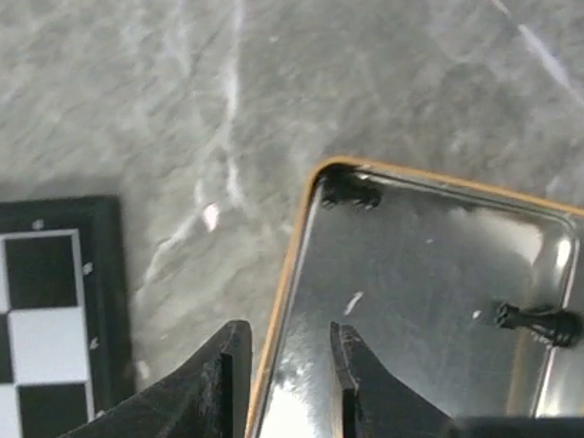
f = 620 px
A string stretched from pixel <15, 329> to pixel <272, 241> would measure 4.6 inches.
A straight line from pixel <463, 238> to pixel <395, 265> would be 1.2 inches long.
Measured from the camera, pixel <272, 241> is 10.8 inches away.
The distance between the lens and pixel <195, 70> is 10.9 inches.
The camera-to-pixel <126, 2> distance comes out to 11.1 inches.
